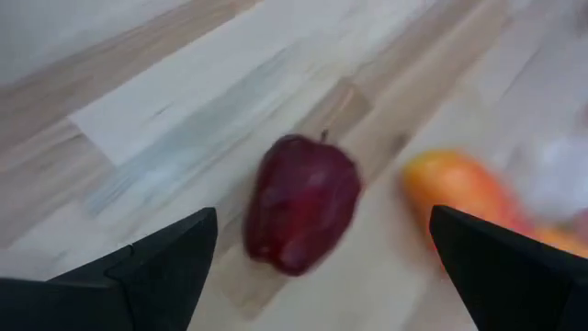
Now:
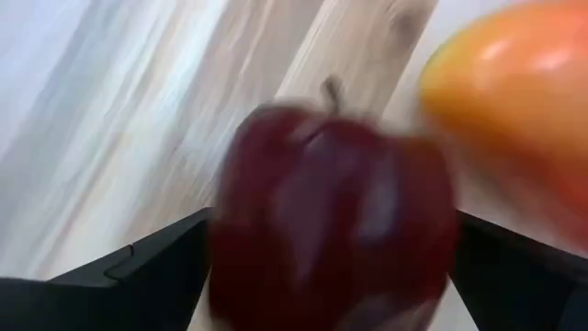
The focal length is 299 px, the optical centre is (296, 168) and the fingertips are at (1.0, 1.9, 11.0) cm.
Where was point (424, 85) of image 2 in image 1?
[403, 170]
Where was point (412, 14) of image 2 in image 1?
[403, 136]
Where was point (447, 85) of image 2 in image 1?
[413, 172]
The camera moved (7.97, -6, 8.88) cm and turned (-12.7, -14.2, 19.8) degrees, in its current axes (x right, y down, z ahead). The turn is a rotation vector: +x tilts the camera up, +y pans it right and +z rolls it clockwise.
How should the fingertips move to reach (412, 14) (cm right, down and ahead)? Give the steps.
Same point in image 1: (403, 136)
Lens distortion: small
Corrected for the turn = (403, 136) rotated by (12.7, 14.2, -19.8) degrees = (472, 1)
Shift in x = 472 - 412 = 60 px
Pixels from centre = 472 - 296 = 176 px
Depth = (focal length * move right - pixels from centre * move ahead) / shift = (299 * 7.97 - 176 * 8.88) / 60 = (2383.03 - 1562.88) / 60 = 820.15 / 60 = 13.7 cm
Right of the camera = (x - centre x) * depth / focal length = (412 - 296) * 13.7 / 299 = 5.3 cm
Down from the camera = (y - centre y) * depth / focal length = (14 - 168) * 13.7 / 299 = -7.1 cm
Offset = (right, down, depth) - fingertips = (5.3, -7.1, 13.7) - (1.0, 1.9, 11.0) = (4.3, -9.0, 2.7) cm
Between the fingers? no
